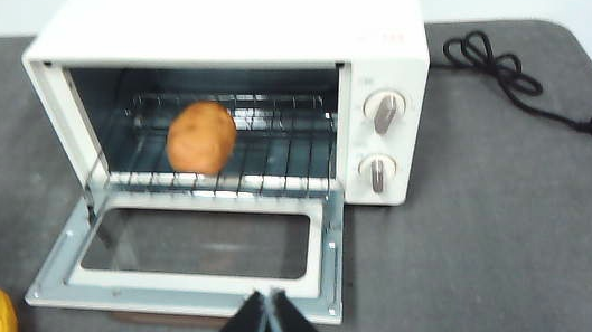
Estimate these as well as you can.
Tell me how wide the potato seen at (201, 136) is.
about 6.8 cm
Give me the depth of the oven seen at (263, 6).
about 49.2 cm
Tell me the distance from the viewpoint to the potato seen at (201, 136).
about 48.9 cm
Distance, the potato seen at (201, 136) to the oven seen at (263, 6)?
about 14.1 cm
